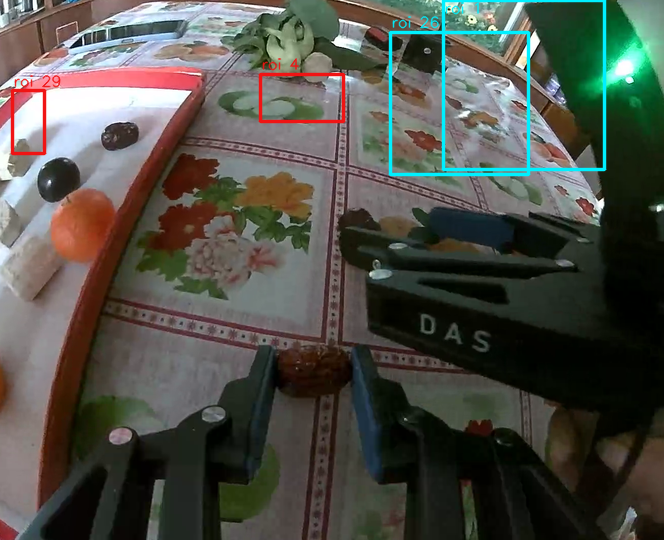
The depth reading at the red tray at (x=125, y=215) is 11 cm.
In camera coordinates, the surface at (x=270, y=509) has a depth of 9 cm.
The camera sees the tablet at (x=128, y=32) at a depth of 26 cm.
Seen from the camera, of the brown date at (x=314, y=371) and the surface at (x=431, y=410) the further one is the surface at (x=431, y=410).
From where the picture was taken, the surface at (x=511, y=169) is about 29 cm away.
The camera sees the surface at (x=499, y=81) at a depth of 47 cm.
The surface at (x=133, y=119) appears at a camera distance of 18 cm.
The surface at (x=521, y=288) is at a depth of 7 cm.
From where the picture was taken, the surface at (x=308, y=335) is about 14 cm away.
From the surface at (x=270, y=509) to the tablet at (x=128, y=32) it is 51 cm.
